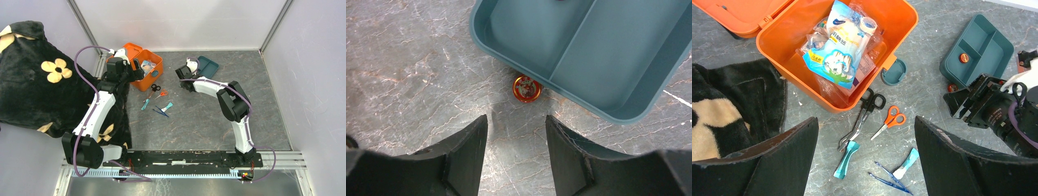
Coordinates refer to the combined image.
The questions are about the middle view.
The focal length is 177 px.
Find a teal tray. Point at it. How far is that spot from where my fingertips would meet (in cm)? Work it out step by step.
Where the fingertips would meet: at (516, 118), depth ≈ 15.0 cm
Teal tray: at (591, 53), depth ≈ 15.8 cm
Forward = object depth − fingertip depth = 15.8 − 15.0 = 0.8 cm
Right of the fingertips ≈ 6.7 cm
Down from the fingertips ≈ -5.7 cm
Distance = √(forward² + right² + down²) = √(0.8² + 6.7² + (-5.7)²) = 8.8 cm
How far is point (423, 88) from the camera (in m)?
0.171
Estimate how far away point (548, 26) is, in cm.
15.8
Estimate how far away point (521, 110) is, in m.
0.168
